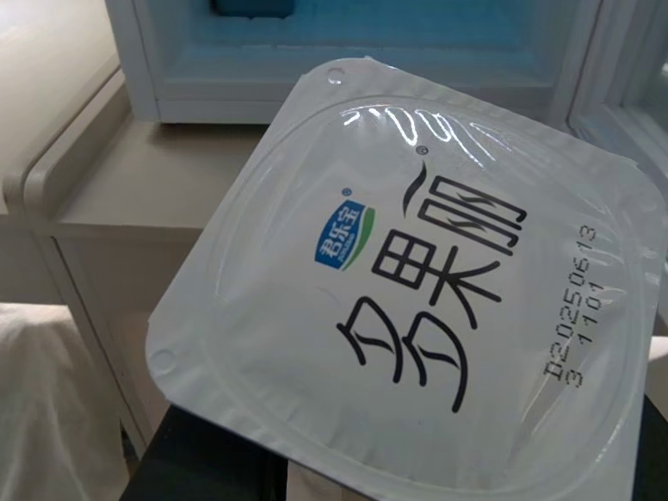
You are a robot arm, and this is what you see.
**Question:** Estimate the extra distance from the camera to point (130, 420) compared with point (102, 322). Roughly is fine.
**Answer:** 10 centimeters

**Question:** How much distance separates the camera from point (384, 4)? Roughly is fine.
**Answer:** 58 centimeters

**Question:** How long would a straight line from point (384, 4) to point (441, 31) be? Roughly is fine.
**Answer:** 8 centimeters

